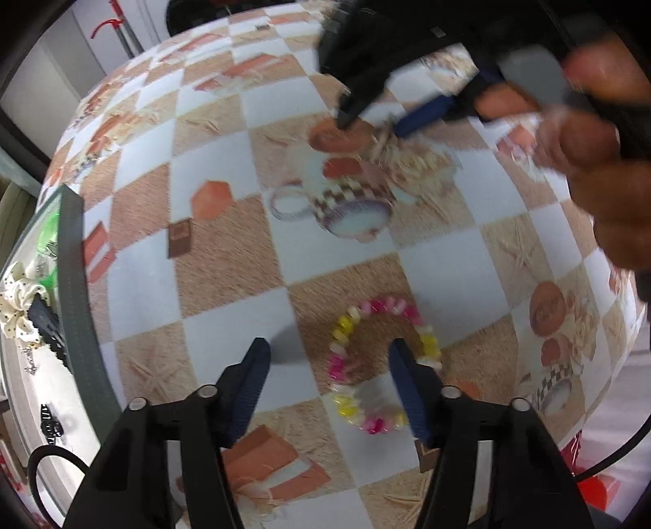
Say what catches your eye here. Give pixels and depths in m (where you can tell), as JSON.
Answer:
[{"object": "polka-dot cream scrunchie", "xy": [18, 293]}, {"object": "grey-rimmed tray", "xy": [73, 285]}, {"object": "checkered orange-and-white printed tabletop", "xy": [228, 260], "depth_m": 0.138}]

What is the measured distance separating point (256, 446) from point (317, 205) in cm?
14.6

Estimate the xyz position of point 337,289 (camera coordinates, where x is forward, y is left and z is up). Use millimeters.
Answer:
(136, -5, -6)

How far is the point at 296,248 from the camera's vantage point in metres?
0.14

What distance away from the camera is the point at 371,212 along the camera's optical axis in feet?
0.48

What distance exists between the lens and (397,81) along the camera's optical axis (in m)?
0.18

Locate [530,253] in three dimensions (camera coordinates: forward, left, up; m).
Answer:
(0.146, -0.156, 0.019)

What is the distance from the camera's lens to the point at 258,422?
4.62 inches

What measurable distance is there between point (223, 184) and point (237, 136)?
0.05 m

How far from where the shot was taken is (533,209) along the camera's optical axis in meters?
0.16

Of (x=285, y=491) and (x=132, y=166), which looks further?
(x=132, y=166)

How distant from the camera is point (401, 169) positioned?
15.7cm

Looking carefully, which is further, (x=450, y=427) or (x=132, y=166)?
(x=132, y=166)

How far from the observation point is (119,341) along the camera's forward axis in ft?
0.40

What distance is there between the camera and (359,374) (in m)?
0.13

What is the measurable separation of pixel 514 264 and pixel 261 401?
18.7 centimetres

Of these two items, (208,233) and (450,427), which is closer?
(450,427)

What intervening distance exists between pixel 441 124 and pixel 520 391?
22.0cm
